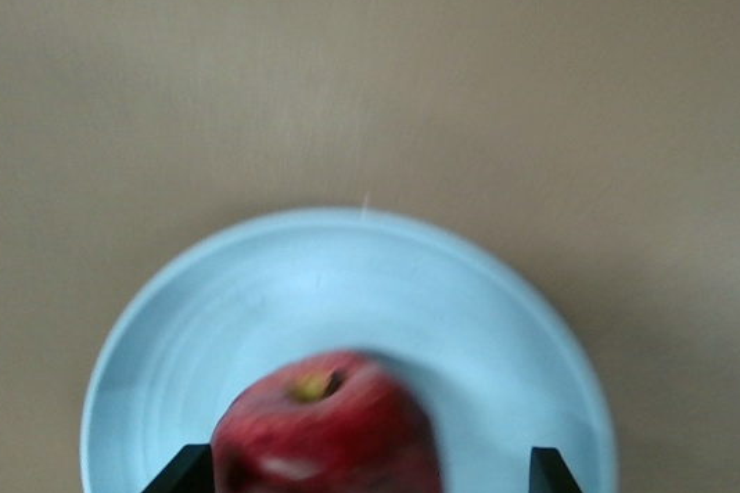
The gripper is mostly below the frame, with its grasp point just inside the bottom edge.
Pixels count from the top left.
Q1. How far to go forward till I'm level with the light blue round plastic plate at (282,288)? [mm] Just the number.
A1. 38

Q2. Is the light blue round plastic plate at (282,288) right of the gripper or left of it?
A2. left

